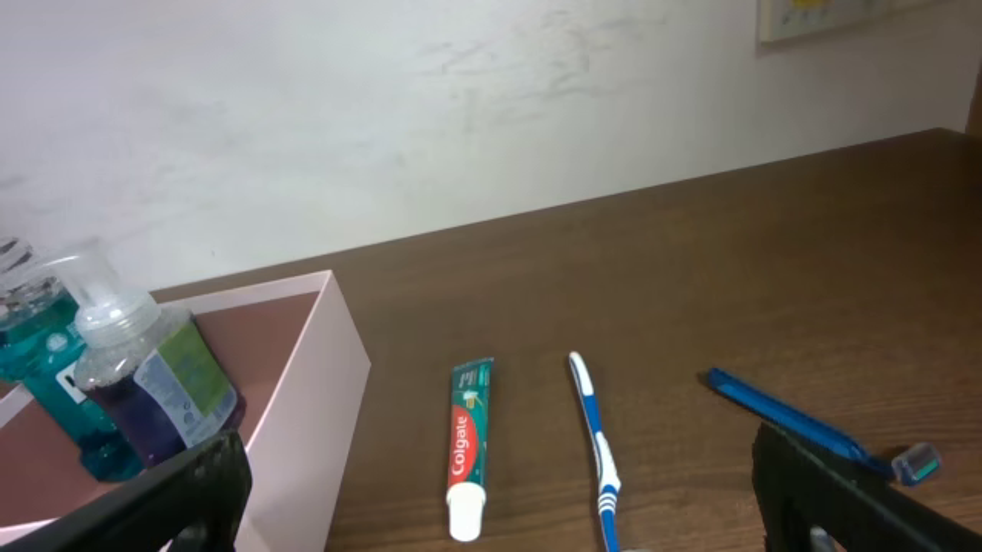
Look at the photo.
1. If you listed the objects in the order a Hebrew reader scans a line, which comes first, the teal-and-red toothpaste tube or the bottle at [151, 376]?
The teal-and-red toothpaste tube.
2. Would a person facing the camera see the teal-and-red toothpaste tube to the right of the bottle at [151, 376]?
No.
